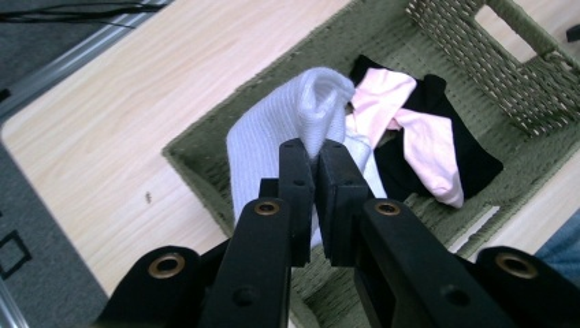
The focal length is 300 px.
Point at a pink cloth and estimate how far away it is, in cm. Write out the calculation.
Location: (385, 88)
Edge pixels: (358, 84), (455, 164)
Apparent size = √((455 - 358)² + (164 - 84)²) = 126 px
Real size ≈ 16.2 cm
Distance = focal length × real size / apparent size = 300 × 16.2 / 126 = 38.6 cm
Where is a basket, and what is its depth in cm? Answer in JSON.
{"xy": [422, 37], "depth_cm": 43.1}
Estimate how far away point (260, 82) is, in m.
0.31
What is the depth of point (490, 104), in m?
0.41
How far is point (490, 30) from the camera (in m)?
0.44
